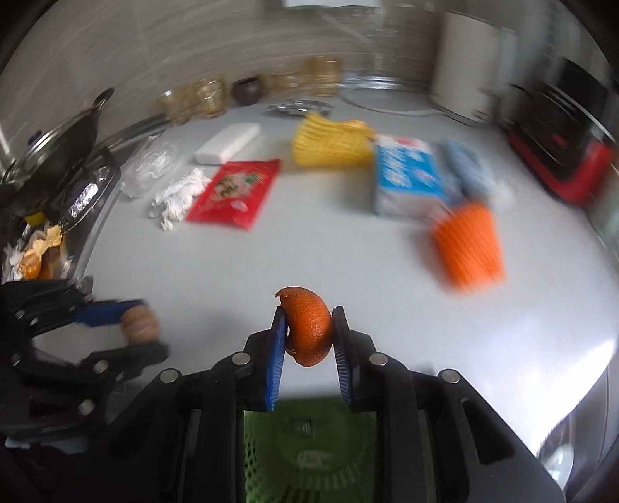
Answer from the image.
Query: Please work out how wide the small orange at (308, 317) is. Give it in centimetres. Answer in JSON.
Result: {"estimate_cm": 2.0}
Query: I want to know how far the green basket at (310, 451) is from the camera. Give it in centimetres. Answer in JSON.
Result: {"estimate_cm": 41.1}
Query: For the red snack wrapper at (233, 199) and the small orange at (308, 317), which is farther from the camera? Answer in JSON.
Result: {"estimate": "red snack wrapper"}
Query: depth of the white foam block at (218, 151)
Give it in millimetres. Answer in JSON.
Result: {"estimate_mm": 306}
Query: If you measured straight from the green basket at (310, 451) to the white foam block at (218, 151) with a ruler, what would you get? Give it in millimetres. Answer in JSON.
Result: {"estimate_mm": 626}
